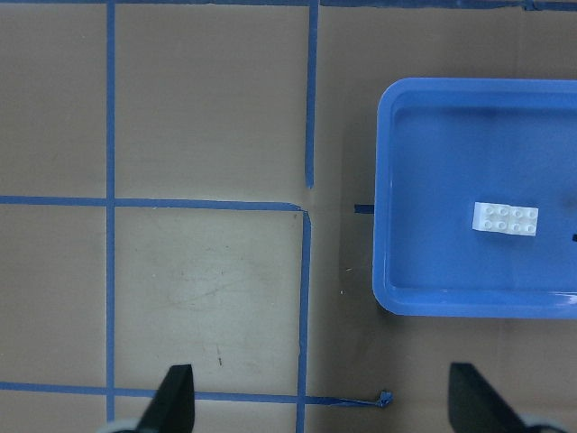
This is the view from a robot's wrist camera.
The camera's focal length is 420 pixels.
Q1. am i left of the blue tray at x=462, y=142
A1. Yes.

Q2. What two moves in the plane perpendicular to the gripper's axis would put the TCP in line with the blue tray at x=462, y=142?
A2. The gripper should go 7 inches right and 4 inches up.

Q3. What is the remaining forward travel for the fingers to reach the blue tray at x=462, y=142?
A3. Roughly 14 inches ahead of the tips.

